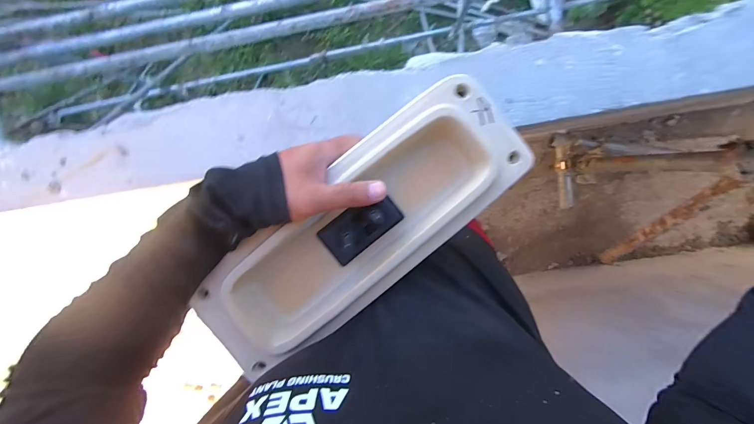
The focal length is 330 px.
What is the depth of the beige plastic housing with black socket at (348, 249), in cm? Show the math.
Endpoints: (220, 340), (499, 111)
Actual size ≈ 34.9 cm
Size in the image = √((499 - 220)² + (340 - 111)²) = 361 px
Depth = focal length · actual size / size in the image = 330 · 34.9 / 361 = 31.9 cm
